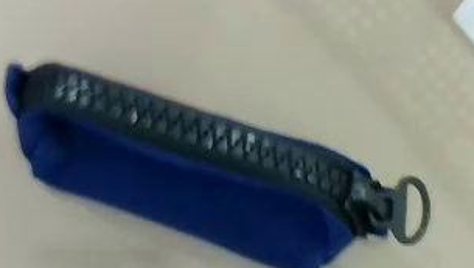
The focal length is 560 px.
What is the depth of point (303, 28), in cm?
38.7
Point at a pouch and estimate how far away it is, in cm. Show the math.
Pixel: (223, 200)
Opposite edges: (15, 118), (413, 242)
Size in the image = √((413 − 15)² + (242 − 118)²) = 417 px
True size ≈ 23.6 cm
Depth = focal length × true size ÷ size in the image = 560 × 23.6 ÷ 417 = 31.7 cm
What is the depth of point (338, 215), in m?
0.286
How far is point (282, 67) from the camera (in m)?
0.381
